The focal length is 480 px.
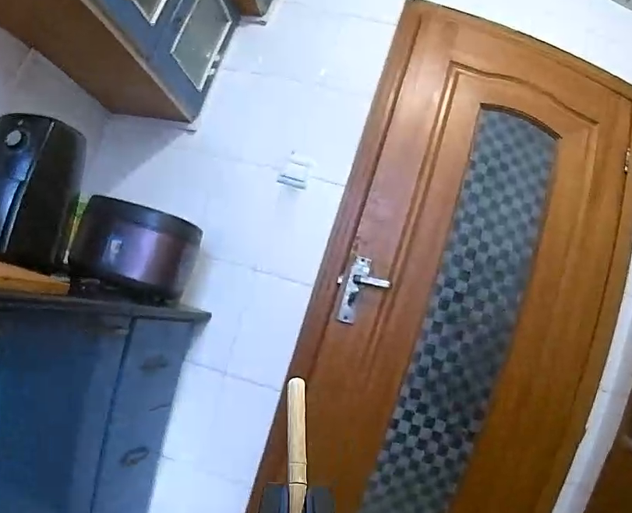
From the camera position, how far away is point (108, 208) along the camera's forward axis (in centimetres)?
104.6

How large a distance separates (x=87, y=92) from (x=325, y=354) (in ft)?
3.382

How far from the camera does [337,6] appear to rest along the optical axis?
143.4 centimetres

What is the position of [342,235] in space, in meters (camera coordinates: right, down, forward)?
(0.070, -0.057, 1.296)

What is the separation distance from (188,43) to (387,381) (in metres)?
1.052

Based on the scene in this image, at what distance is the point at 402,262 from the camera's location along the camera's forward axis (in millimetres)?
1273

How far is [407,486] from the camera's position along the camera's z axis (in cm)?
119.1

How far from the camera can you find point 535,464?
117.0 centimetres

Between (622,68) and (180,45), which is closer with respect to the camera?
(180,45)

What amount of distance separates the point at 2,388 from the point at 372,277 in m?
0.932

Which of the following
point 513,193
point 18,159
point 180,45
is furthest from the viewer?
point 513,193

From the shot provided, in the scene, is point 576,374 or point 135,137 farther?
point 135,137

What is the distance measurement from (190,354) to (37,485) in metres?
0.675

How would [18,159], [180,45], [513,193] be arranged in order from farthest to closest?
[513,193], [180,45], [18,159]

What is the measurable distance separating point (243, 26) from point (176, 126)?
15.84 inches

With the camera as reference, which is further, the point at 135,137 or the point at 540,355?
the point at 135,137

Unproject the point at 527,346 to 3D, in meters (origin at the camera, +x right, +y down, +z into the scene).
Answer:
(0.585, 0.223, 1.226)

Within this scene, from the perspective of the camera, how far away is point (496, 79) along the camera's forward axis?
1343mm

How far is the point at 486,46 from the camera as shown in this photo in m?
1.363

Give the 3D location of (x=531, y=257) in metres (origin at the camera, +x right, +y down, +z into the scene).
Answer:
(0.603, -0.022, 1.266)

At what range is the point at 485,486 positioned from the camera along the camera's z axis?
3.842 feet

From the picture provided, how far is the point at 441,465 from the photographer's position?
119.4 centimetres

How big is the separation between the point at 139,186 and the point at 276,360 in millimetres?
670
